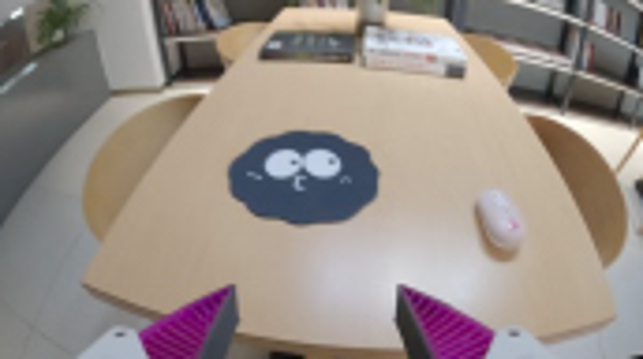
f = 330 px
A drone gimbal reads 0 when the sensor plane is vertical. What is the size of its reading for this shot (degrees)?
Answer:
about 42°
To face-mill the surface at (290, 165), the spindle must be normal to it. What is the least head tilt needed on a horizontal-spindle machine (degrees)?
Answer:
about 89°
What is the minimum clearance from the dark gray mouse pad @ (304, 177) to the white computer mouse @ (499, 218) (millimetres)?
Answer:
about 138 millimetres
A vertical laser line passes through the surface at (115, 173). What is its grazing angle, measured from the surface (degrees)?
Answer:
about 33°
